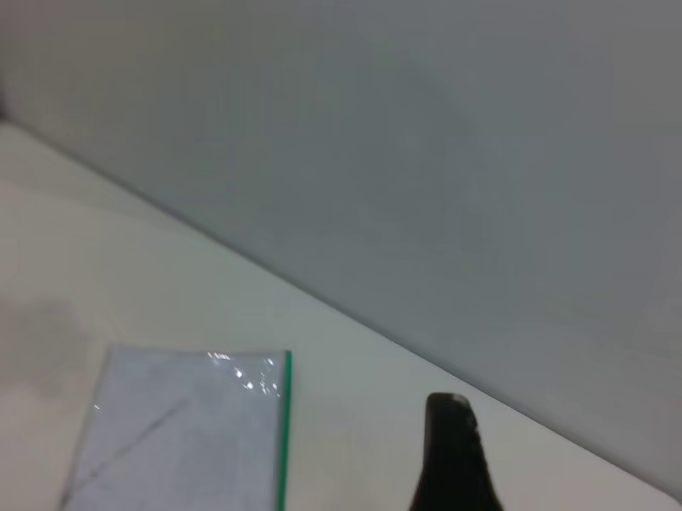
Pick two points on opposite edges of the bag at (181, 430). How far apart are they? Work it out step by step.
Real span ≈ 23.1 cm
Edge pixels: (83, 427), (285, 435)
Apparent span = √((285 - 83)² + (435 - 427)²) = 202 px
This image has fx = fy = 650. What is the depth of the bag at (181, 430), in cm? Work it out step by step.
Depth = focal length × real span / apparent span = 650 × 23.1 / 202 = 74.3 cm
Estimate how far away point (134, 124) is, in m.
0.881
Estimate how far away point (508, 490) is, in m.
0.786
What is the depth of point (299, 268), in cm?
89.9
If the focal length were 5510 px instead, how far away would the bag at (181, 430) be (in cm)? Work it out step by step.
Depth = focal length × real span / apparent span = 5510 × 23.1 / 202 = 630.1 cm
